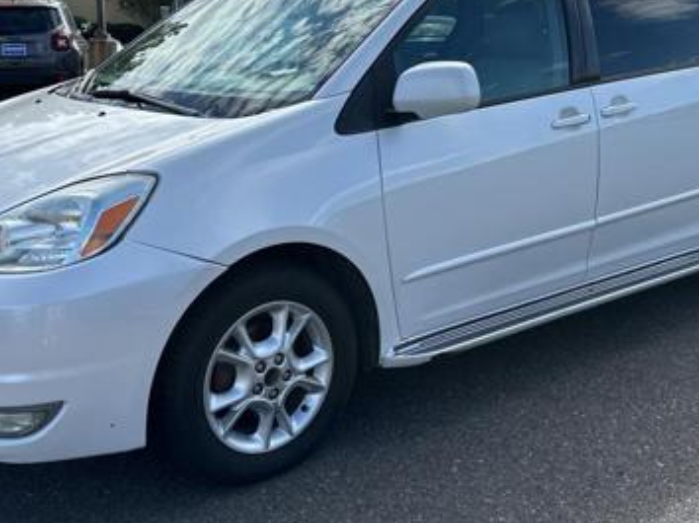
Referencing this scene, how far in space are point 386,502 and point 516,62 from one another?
70.3 inches

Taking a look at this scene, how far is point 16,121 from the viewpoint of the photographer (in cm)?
371

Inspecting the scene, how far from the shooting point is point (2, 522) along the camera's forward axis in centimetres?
304

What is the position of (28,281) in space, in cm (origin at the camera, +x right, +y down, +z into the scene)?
(-91, 5, 269)

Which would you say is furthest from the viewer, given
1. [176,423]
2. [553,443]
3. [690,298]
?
[690,298]

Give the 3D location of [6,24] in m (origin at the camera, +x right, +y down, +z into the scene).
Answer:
(-4.66, -3.23, 12.70)

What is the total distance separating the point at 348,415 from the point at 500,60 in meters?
1.53

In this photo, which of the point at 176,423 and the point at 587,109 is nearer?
the point at 176,423

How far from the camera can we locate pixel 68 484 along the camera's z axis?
327cm

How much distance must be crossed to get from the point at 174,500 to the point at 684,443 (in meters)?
1.85

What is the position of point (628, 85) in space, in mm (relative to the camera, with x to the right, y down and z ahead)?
(1210, -762, 4060)

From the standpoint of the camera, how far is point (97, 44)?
1720 centimetres

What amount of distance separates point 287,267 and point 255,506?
30.7 inches

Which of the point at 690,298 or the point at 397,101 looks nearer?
the point at 397,101

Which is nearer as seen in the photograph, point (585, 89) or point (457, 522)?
point (457, 522)

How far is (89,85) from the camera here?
4.11m

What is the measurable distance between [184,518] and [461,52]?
1.96 meters

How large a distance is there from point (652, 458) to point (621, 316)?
152 centimetres

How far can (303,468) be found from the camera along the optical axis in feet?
11.0

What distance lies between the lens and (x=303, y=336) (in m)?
3.26

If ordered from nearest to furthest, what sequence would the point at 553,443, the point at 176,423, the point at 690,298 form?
the point at 176,423 → the point at 553,443 → the point at 690,298

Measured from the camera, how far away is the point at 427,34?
11.5ft

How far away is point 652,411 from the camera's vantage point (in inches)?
149
